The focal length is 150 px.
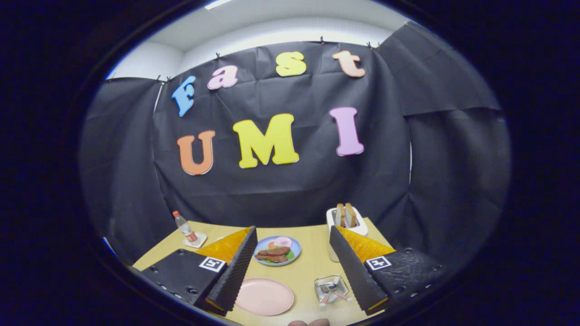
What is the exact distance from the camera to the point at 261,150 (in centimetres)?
76.2

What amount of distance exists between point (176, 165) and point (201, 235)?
57.1 centimetres

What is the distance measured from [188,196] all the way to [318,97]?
1.104 m

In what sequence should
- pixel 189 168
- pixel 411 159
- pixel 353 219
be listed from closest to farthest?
pixel 353 219 → pixel 411 159 → pixel 189 168

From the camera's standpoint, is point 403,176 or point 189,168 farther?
point 189,168

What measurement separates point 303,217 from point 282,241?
0.889 ft

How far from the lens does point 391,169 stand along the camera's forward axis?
0.713 m

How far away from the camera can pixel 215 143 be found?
2.493 ft

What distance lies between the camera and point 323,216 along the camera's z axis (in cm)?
78.8

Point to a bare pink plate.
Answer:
(264,296)

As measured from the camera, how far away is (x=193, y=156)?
76.8cm

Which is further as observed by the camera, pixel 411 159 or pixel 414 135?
pixel 411 159

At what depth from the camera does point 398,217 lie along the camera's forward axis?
0.734 metres

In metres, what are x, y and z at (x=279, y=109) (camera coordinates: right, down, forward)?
(-0.080, -0.350, 0.733)

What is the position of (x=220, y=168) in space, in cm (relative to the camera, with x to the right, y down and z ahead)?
(-42.9, 2.0, 77.4)

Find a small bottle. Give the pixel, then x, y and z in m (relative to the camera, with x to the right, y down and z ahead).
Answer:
(185, 226), at (-0.499, 0.319, 0.464)

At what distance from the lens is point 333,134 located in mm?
727

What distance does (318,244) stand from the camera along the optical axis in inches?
20.64

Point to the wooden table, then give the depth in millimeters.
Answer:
[308,267], 392 millimeters

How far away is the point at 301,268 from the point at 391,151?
0.799 metres

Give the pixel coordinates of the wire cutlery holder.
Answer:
(332,286)
